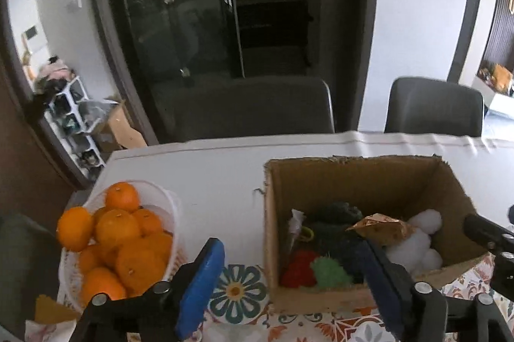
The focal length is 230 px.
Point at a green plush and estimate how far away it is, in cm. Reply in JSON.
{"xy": [331, 275], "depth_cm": 24.1}
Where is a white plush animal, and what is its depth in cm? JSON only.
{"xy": [413, 253], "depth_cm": 25.5}
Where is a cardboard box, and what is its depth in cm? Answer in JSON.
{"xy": [392, 186], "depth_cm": 29.7}
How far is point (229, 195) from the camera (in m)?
0.42
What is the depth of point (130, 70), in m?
1.13
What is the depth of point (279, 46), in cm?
272.7
